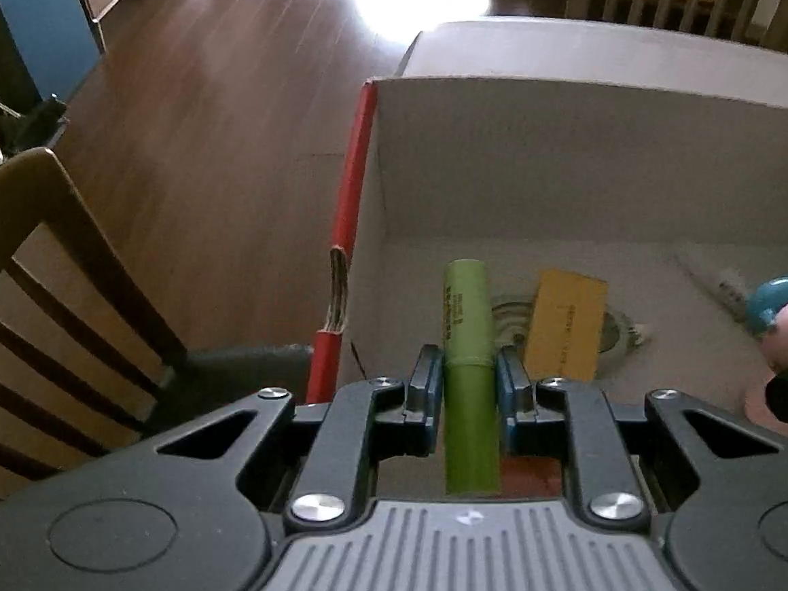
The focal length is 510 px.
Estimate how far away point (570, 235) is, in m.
0.288
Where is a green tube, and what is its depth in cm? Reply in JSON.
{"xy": [469, 368], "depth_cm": 14.4}
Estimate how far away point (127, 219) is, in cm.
123.7
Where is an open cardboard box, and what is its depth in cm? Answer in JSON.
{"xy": [610, 164], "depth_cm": 24.3}
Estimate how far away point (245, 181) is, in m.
1.344
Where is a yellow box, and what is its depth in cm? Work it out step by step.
Pixel: (566, 324)
Edge pixels: (530, 321), (602, 335)
Size in the image = sqrt((602 - 530)^2 + (335 - 321)^2) = 73 px
Actual size ≈ 3.1 cm
Depth = focal length * actual size / size in the image = 510 * 3.1 / 73 = 21.7 cm
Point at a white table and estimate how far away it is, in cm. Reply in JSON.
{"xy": [610, 49], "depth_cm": 42.1}
